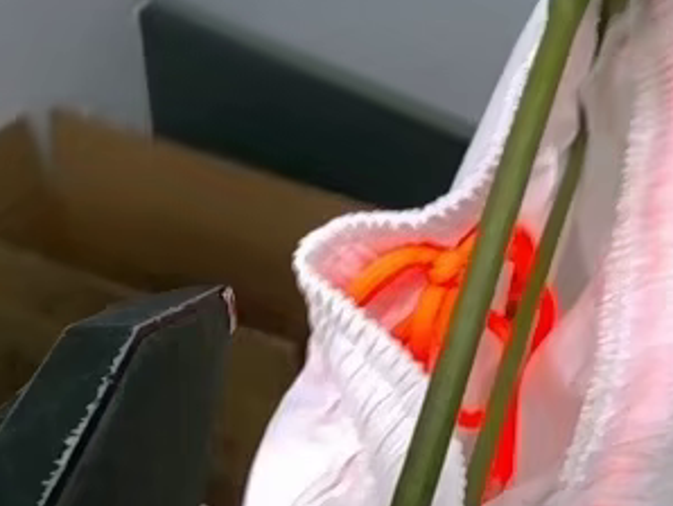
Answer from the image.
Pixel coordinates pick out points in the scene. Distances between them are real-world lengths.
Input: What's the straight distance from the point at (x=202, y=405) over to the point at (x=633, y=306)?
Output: 0.058 m
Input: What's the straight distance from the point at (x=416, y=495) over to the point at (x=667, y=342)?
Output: 0.042 m
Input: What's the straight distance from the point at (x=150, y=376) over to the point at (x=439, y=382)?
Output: 0.036 m
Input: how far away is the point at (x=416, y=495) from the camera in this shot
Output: 0.094 m
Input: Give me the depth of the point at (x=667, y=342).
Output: 0.113 m
